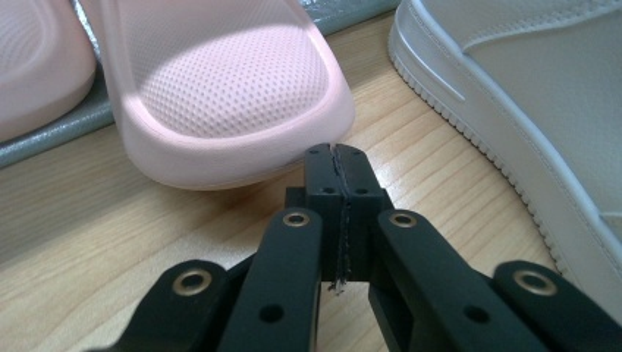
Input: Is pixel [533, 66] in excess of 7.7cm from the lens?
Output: Yes.
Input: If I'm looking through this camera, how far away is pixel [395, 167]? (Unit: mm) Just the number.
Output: 149
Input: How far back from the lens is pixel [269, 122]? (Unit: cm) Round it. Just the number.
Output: 10
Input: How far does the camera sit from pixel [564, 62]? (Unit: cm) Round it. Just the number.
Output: 11
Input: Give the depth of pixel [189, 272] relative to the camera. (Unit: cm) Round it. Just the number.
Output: 6
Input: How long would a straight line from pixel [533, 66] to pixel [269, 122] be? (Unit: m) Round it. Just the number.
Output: 0.10
